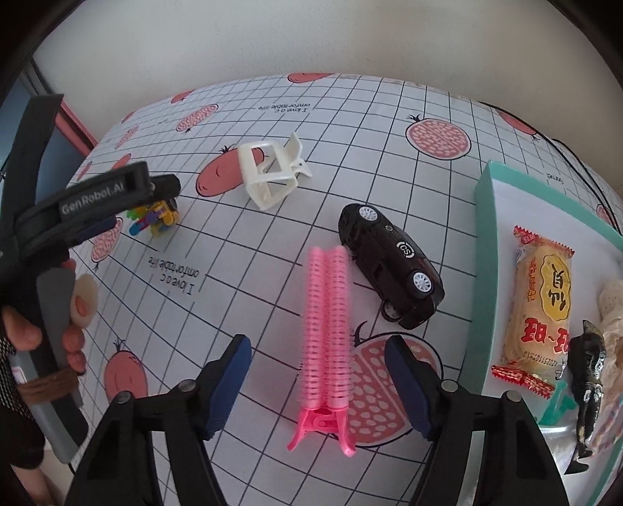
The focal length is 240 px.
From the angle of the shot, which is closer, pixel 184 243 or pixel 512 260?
pixel 512 260

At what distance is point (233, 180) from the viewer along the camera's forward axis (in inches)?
7.50

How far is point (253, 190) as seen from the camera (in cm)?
14.8

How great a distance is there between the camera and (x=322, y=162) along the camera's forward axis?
0.590 feet

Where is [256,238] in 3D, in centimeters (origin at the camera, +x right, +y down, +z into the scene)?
(-4.2, -2.5, 16.2)

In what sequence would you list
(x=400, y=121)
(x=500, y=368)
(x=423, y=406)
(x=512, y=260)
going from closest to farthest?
(x=423, y=406) < (x=500, y=368) < (x=512, y=260) < (x=400, y=121)

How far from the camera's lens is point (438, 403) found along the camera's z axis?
0.065m

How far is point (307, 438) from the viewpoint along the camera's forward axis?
0.111 m

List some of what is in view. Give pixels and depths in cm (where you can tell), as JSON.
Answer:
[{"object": "black toy car", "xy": [389, 265], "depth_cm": 11.1}, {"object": "dark figurine", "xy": [588, 378]}, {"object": "yellow snack packet", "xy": [541, 308]}, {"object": "teal-rimmed tray", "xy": [483, 249], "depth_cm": 12.0}, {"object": "pink roller hair clip", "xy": [327, 311], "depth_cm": 11.2}]

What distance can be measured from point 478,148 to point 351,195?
14.4 cm

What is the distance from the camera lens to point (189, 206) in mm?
189

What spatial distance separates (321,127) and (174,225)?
165 millimetres

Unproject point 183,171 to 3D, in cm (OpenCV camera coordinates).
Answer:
(-14.5, -11.3, 21.4)

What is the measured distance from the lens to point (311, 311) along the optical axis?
0.114 m

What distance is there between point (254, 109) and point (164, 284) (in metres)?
0.228

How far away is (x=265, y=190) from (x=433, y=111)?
204 millimetres

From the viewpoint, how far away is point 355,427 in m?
0.109

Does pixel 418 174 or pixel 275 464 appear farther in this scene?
pixel 418 174
